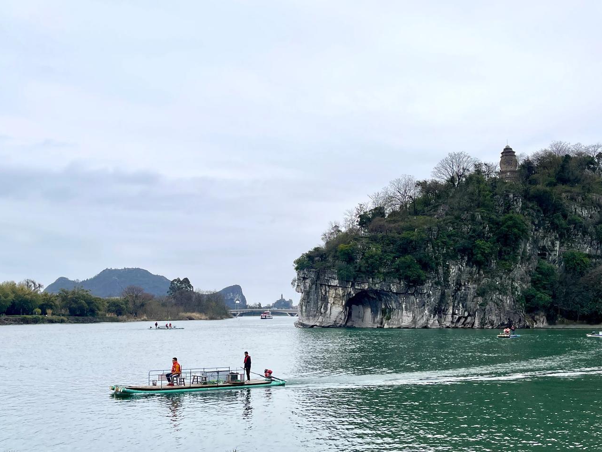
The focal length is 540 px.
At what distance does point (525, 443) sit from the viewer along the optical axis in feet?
80.3

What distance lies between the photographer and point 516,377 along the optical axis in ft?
137

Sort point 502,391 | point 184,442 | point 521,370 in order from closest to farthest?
point 184,442
point 502,391
point 521,370

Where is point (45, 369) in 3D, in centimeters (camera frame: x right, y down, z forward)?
(-2423, 1364, 5133)

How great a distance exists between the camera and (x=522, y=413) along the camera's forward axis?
30.0m

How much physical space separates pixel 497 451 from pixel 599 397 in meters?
14.9

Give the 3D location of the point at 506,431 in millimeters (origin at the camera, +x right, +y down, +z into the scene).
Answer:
(10025, 10039, 26421)

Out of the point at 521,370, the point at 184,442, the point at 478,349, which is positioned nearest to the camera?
the point at 184,442

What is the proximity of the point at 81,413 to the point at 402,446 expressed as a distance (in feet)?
62.2

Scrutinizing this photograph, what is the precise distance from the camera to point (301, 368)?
161ft

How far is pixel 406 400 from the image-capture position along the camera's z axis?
1340 inches

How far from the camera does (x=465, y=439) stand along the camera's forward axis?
25.2 meters

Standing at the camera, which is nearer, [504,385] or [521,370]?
[504,385]

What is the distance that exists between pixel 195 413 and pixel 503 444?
16820 millimetres

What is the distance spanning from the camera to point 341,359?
55.0m

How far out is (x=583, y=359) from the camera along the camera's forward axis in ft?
171

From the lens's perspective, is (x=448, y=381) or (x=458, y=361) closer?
(x=448, y=381)

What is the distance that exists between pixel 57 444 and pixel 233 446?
27.7 feet

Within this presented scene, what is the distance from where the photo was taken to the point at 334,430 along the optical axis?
27.2 meters

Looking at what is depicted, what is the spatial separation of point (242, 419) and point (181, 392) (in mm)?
8756

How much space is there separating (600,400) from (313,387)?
1843 cm

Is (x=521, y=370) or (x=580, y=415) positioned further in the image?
(x=521, y=370)

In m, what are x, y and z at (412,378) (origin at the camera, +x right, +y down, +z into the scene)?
(8.63, 11.83, 41.90)
